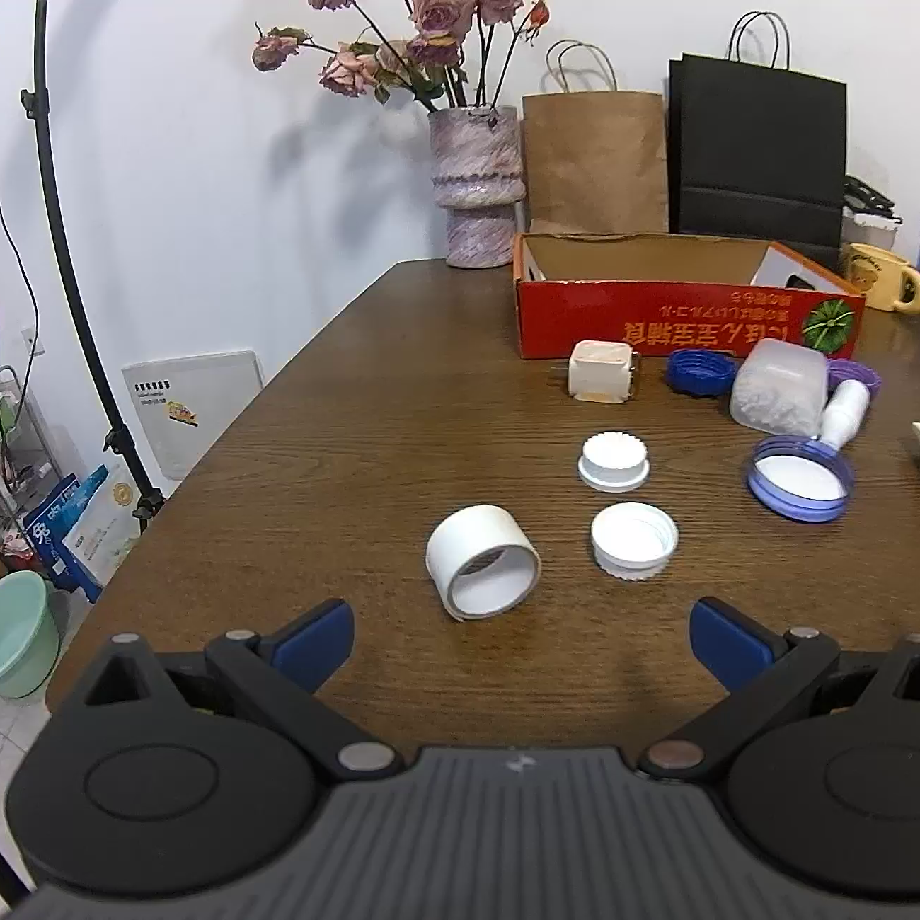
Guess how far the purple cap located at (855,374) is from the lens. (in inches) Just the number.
14.9
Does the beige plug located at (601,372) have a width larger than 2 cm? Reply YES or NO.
YES
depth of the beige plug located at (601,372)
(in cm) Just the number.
37.0
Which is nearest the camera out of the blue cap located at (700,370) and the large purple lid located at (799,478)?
large purple lid
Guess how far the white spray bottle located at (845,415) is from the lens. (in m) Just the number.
0.316
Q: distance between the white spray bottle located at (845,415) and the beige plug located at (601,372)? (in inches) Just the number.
7.0
